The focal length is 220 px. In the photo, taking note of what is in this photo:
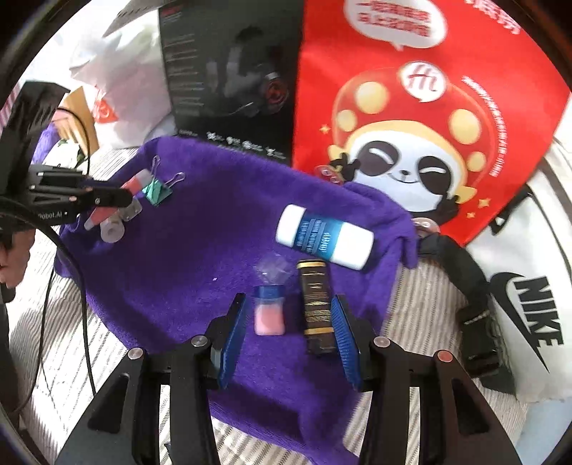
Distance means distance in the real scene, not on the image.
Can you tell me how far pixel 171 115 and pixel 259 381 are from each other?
381 millimetres

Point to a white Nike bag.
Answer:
[529,304]

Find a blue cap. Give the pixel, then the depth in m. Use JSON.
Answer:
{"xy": [269, 291], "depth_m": 0.142}

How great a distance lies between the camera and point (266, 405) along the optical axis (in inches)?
4.99

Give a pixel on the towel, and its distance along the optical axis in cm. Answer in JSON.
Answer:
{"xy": [200, 250], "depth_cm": 19.2}

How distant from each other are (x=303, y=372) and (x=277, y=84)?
25.8 cm

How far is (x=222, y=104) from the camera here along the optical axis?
223 millimetres

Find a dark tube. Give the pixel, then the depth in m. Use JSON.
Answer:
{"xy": [316, 304], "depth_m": 0.163}

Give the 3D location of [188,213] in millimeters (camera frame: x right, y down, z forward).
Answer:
(-109, -31, 214)

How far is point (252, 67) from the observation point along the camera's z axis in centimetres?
17.1

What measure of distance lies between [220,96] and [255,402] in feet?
1.02

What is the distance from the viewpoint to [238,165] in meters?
0.22

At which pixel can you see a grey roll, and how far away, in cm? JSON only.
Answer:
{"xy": [113, 231], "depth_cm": 18.1}

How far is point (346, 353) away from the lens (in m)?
0.08

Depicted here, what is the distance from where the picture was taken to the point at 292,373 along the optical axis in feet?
0.47

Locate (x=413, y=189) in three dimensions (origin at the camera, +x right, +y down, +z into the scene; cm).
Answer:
(11.6, -5.0, 18.0)

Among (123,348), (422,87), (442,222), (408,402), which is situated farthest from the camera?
(442,222)

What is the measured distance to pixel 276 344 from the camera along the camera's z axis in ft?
0.50

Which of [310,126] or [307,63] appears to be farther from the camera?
[310,126]

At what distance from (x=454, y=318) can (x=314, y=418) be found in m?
0.17

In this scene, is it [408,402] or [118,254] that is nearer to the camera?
[408,402]

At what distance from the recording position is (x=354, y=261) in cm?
16.9

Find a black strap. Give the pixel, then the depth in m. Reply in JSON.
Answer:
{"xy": [472, 308], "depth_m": 0.154}
